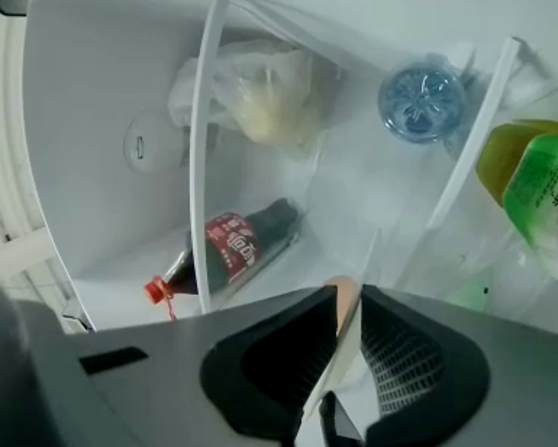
deeper of point (465,63) and point (503,64) ... Point (465,63).
deeper of point (409,171) and point (299,60) ... Point (409,171).
point (339,99) depth value ... 34 cm.
depth at point (334,119) ... 37 cm.
